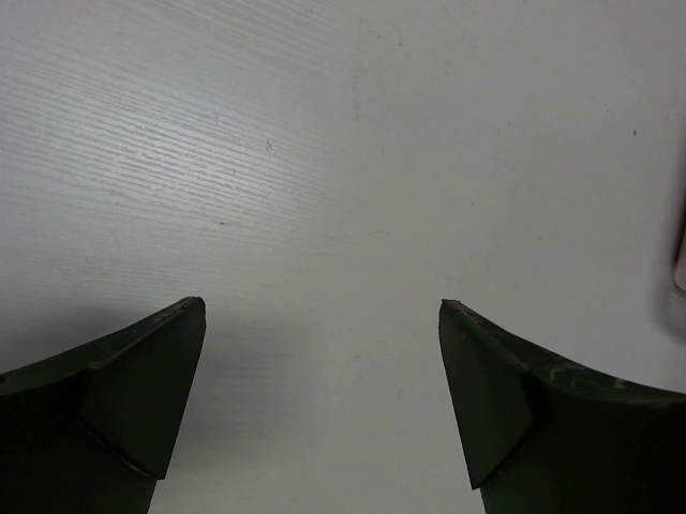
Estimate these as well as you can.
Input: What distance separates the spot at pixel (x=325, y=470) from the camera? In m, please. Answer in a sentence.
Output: Looking through the camera, the spot at pixel (x=325, y=470) is about 0.273 m away.
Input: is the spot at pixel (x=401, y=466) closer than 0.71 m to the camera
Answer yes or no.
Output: yes
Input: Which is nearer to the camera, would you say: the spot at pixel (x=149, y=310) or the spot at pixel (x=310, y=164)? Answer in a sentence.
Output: When the spot at pixel (x=149, y=310) and the spot at pixel (x=310, y=164) are compared by distance to the camera, the closer is the spot at pixel (x=149, y=310).
